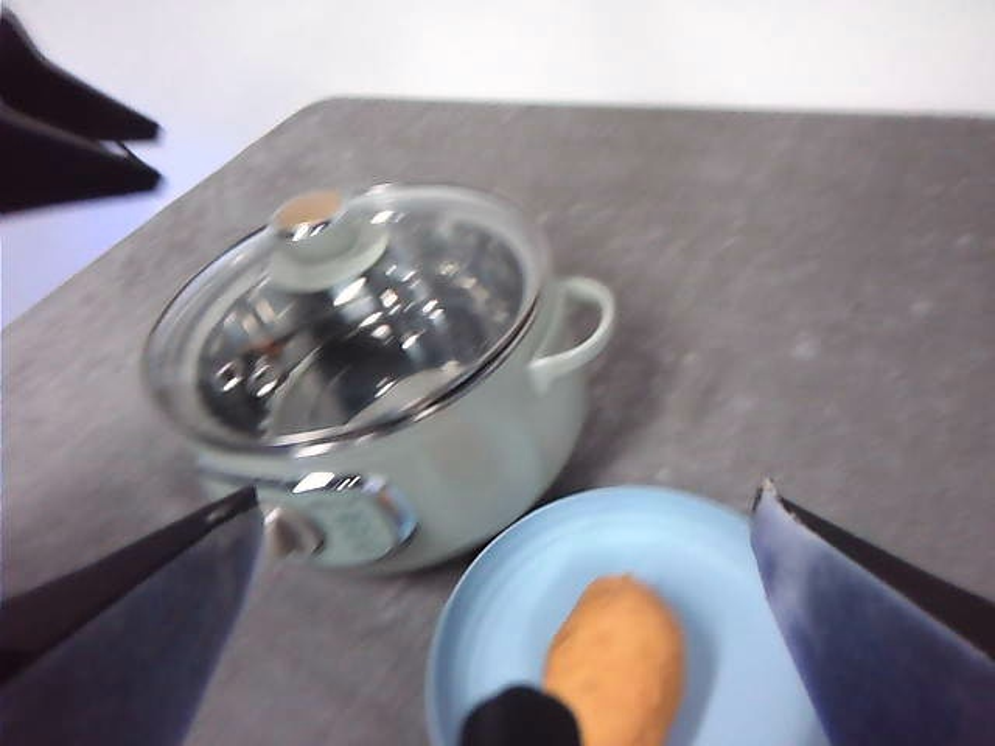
If a text caption were centered exactly between the lid and the golden-brown oval potato, on which side of the caption would the lid be: right or left? Left
If something were placed exactly halfway between the golden-brown oval potato and the lid, would it appear to the right of the golden-brown oval potato? No
If a second camera were placed far out along the first camera's view direction, facing back at it, which object would it see as more distant, the golden-brown oval potato or the lid? The golden-brown oval potato
